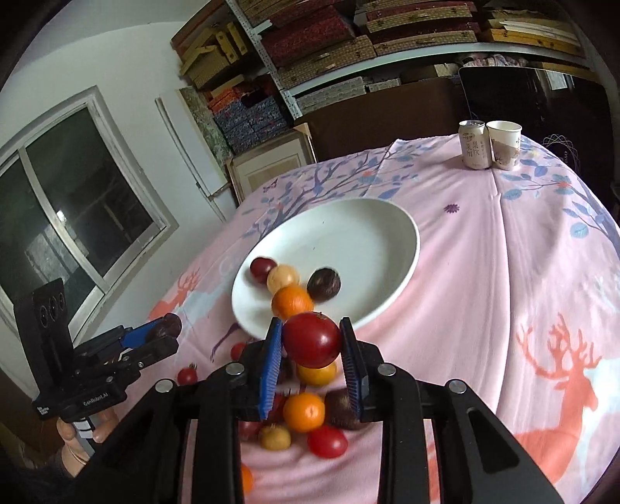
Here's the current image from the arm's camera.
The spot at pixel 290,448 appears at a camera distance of 163mm.
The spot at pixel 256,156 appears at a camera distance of 1377mm.
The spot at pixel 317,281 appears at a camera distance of 270mm.
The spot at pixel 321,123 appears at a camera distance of 1153mm.
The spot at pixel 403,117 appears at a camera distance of 953mm.
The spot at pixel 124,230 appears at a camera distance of 1087mm.
